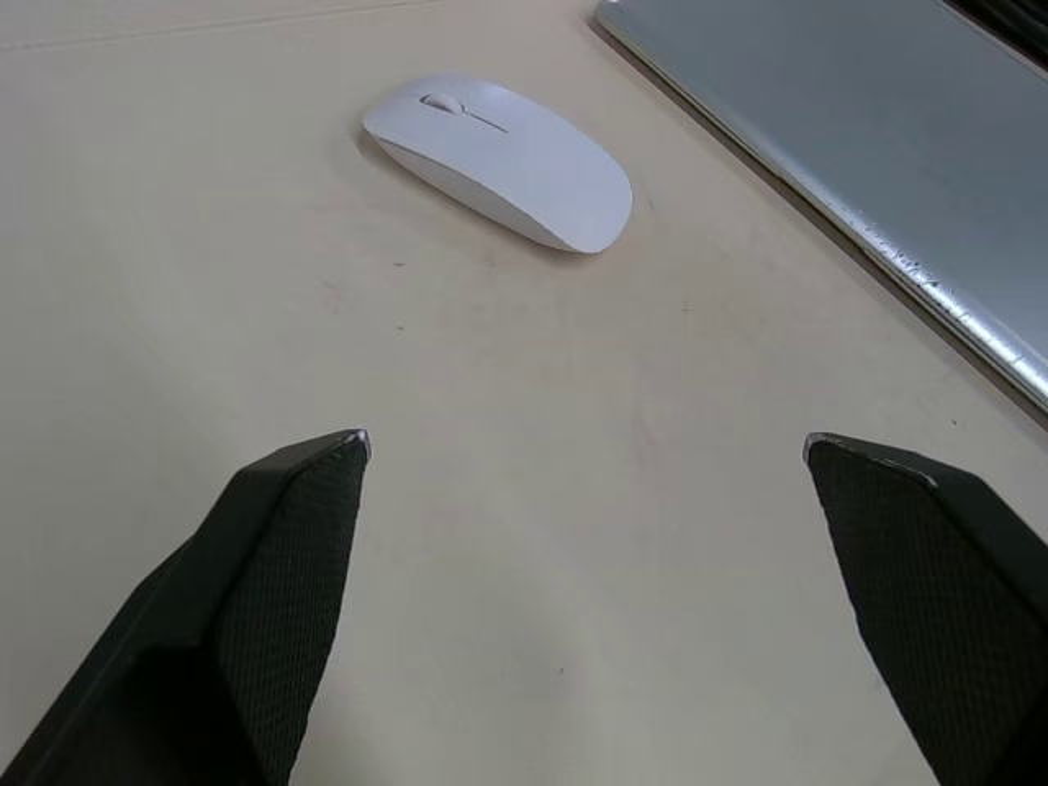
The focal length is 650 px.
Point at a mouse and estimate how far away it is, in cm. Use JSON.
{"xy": [500, 154], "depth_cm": 25.3}
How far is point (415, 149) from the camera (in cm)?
24.5
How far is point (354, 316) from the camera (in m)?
0.213
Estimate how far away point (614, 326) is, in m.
0.234
